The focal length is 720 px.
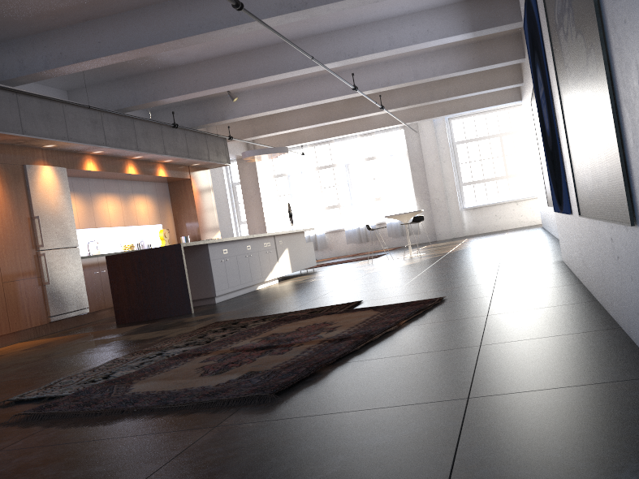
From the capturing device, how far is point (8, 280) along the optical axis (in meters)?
9.84

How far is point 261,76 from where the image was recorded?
11.9 m

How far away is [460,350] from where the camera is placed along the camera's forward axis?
12.8ft

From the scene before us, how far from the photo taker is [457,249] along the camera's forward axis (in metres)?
14.9

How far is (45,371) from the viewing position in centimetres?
623

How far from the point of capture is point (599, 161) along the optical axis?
3.40 m

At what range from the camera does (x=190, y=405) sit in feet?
12.0

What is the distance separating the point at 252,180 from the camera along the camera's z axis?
69.1 feet

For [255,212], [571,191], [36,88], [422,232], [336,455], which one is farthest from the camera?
[422,232]

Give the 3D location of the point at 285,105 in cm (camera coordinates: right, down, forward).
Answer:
(-70, -275, 1480)

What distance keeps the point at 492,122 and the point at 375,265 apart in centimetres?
1019

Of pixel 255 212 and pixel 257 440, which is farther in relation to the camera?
pixel 255 212

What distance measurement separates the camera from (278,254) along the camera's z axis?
551 inches

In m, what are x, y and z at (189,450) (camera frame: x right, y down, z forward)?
(-0.50, 0.82, 2.85)

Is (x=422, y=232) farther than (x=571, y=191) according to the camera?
Yes

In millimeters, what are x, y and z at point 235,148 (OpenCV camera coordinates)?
(-2316, -2542, 20130)

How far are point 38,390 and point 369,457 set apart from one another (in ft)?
10.9

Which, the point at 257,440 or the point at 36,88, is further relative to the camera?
the point at 36,88

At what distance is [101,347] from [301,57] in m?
6.14

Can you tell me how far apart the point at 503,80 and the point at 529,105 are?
5.36ft

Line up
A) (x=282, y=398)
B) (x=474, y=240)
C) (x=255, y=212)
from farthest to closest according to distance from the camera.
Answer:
1. (x=255, y=212)
2. (x=474, y=240)
3. (x=282, y=398)

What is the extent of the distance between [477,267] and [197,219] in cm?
798

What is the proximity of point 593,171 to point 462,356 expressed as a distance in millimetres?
1191
